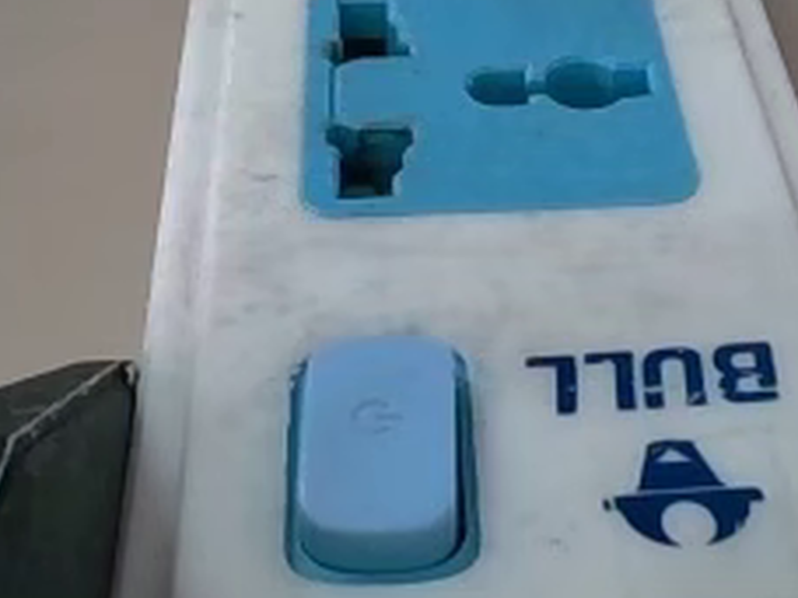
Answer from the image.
### Check whether the camera can see a power strip.
yes

### Find the glossy pale-blue switch and give the pixel.
(369,456)

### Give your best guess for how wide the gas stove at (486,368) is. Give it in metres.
I can't spot any gas stove.

